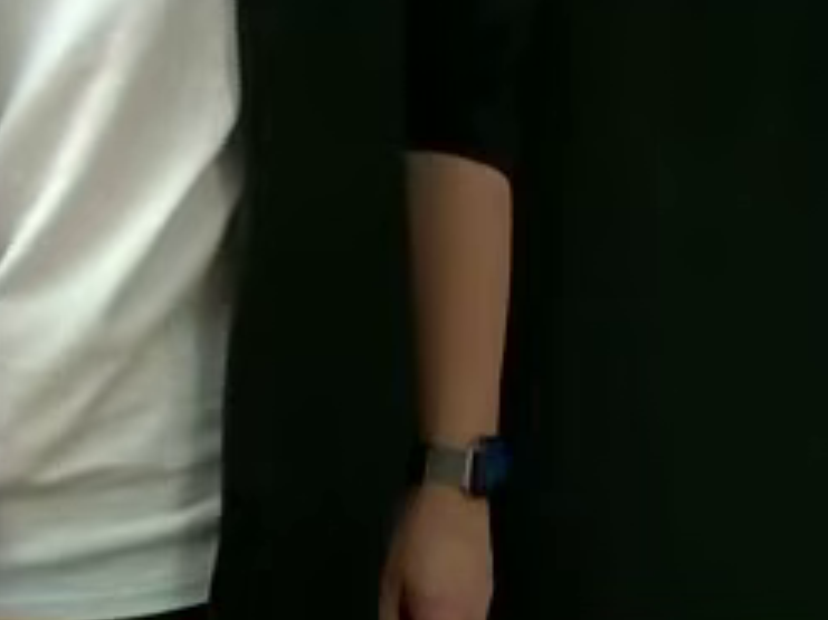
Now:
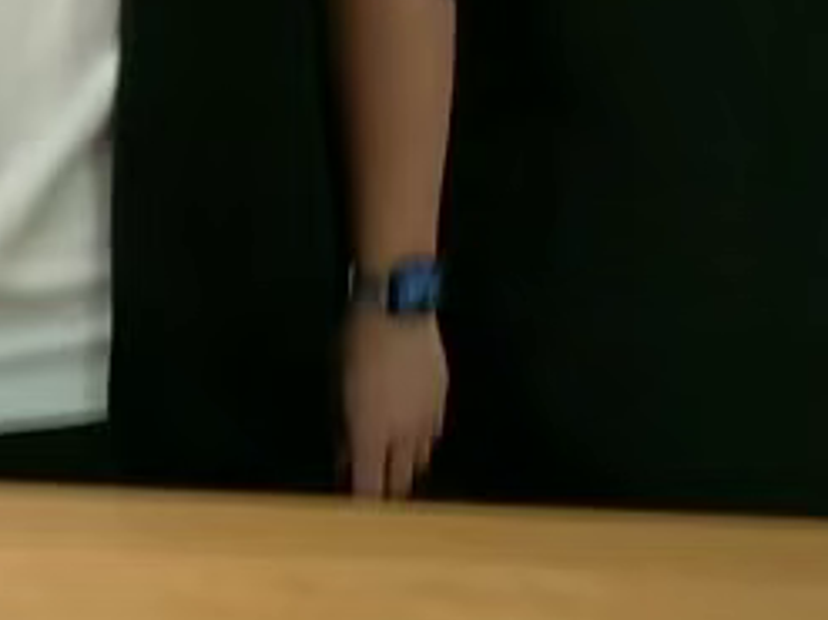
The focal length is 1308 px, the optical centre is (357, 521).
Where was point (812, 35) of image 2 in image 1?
out of view
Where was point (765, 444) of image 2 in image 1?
out of view
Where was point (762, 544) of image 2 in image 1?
out of view
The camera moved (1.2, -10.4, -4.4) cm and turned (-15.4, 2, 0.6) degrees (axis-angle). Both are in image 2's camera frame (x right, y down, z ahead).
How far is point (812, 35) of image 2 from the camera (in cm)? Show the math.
Same point in image 1: out of view, so can't triangulate
Depth ≈ 84.3 cm
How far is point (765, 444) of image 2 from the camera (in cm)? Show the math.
Same point in image 1: out of view, so can't triangulate
Depth ≈ 101.7 cm
